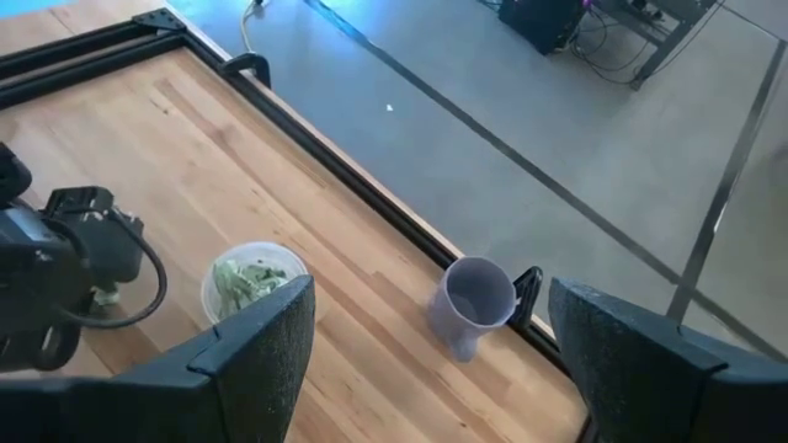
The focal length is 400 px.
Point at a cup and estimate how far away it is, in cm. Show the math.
Position in the image: (474, 300)
Edges: (438, 336), (500, 269)
Size in pixels = √((500 - 438)² + (336 - 269)²) = 91 px
Real size ≈ 11.3 cm
Depth = focal length · real size / size in pixels = 400 · 11.3 / 91 = 49.7 cm
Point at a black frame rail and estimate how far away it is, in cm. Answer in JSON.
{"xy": [136, 41], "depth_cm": 64.9}
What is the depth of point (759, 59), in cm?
326.2
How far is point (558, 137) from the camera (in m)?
2.174
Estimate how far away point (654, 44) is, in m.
2.556
